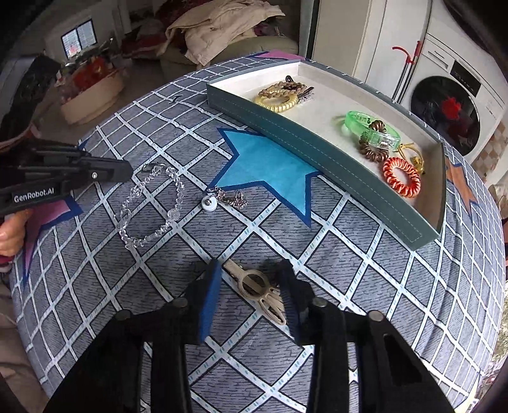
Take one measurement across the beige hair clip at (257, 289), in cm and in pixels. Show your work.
True size ≈ 1.9 cm
Endpoints: (248, 300), (268, 279)
Apparent size = √((268 - 248)² + (300 - 279)²) = 29 px
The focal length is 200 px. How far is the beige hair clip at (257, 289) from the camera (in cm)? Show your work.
Distance = focal length × true size / apparent size = 200 × 1.9 / 29 = 13.1 cm
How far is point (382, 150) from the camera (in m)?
0.171
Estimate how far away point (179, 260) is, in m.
0.132
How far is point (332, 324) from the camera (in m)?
0.061
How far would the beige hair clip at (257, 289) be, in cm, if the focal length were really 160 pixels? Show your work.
Distance = focal length × true size / apparent size = 160 × 1.9 / 29 = 10.5 cm
